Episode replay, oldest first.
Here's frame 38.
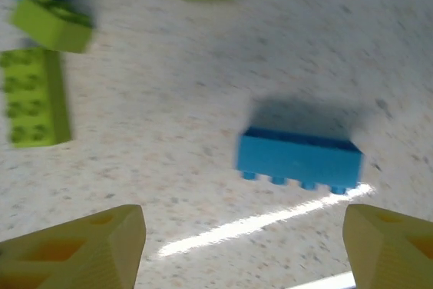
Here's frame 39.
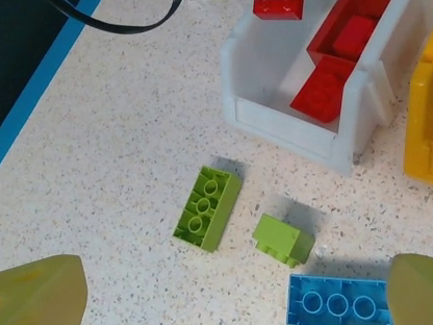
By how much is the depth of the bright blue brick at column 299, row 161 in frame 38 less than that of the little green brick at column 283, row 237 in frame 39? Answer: 0.121 m
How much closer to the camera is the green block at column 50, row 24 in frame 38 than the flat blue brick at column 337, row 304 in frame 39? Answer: 0.081 m
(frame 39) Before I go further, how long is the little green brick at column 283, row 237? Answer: 0.041 m
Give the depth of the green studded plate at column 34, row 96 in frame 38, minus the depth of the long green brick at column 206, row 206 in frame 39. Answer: -0.149 m
